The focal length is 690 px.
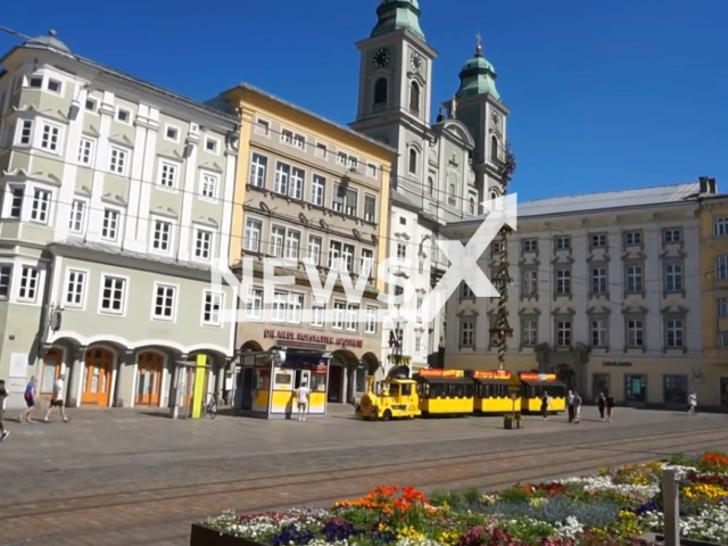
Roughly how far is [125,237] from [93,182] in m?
2.85

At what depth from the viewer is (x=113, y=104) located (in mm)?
32562

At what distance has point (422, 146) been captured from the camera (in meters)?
59.5

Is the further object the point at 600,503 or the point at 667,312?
the point at 667,312

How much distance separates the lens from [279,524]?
6.31 metres

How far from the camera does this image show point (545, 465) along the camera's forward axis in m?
16.1

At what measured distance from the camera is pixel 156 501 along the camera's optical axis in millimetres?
10414

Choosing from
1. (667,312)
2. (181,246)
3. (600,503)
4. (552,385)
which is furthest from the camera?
(667,312)

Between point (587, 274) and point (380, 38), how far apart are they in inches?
1092

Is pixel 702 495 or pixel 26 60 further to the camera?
pixel 26 60

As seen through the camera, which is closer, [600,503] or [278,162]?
[600,503]

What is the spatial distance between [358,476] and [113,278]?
840 inches

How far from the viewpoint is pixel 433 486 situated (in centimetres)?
1250

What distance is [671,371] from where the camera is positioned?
49.1 meters

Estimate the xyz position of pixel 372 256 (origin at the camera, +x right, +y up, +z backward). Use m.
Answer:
(0.57, 1.11, -46.06)

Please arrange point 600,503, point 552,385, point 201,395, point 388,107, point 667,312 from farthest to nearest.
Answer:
point 388,107 > point 667,312 > point 552,385 > point 201,395 > point 600,503

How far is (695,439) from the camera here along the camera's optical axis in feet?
80.5

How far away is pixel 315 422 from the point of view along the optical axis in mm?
28312

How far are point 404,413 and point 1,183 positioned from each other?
817 inches

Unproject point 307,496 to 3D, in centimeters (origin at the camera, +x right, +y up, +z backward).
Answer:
(-91, -362, -1111)

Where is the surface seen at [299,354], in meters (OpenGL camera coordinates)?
(-2.81, -3.55, -30.00)

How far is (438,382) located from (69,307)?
18130 mm

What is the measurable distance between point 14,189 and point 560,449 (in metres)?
24.2
